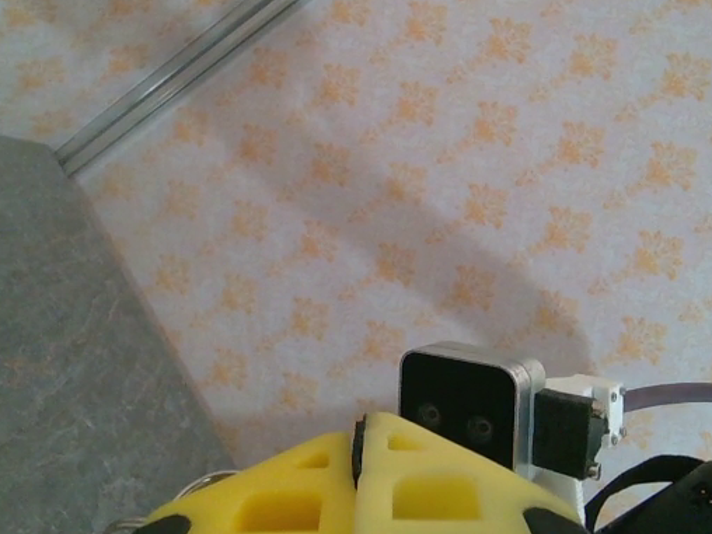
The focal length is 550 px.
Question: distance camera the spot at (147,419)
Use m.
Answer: 0.565 m

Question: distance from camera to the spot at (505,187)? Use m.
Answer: 0.618 m

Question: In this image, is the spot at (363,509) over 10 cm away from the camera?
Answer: no

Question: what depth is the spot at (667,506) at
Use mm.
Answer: 212 mm

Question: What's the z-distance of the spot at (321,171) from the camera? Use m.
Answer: 0.659 m

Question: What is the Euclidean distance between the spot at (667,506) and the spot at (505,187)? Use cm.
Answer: 44.7 cm

